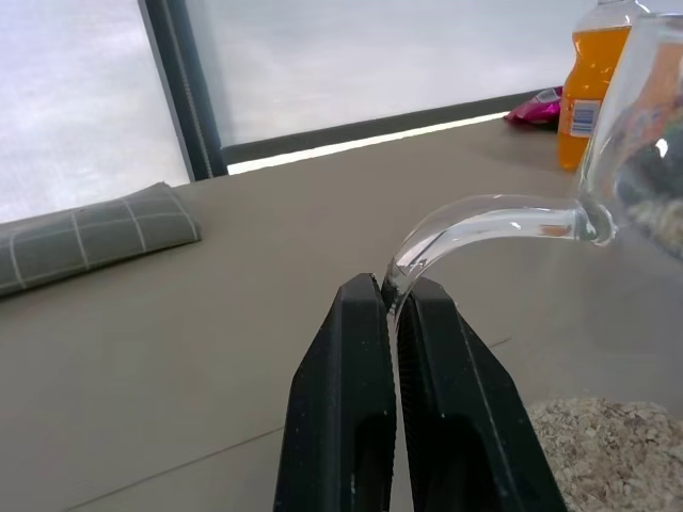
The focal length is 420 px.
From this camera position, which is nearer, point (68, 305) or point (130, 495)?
point (130, 495)

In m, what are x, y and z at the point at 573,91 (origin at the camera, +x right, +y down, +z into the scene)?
(0.199, -0.143, 0.356)

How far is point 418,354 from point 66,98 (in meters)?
0.674

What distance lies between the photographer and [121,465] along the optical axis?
0.156 meters

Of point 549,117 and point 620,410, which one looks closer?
point 620,410

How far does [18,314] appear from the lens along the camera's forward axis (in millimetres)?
269

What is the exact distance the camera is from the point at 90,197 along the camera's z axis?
2.014 feet

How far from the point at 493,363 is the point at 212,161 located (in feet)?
2.080

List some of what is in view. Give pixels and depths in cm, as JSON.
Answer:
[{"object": "orange bottle", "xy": [594, 79], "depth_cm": 34.2}]

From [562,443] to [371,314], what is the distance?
0.344 ft

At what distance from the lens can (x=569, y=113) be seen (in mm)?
366

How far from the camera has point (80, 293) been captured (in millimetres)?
284

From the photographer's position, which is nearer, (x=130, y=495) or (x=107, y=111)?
(x=130, y=495)

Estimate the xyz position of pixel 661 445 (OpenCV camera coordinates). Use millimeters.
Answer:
(102, 60, 132)

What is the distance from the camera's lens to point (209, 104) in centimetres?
61.6

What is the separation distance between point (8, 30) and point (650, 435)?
0.738m

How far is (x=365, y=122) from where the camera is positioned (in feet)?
2.260

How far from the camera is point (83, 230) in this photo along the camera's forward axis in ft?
0.995
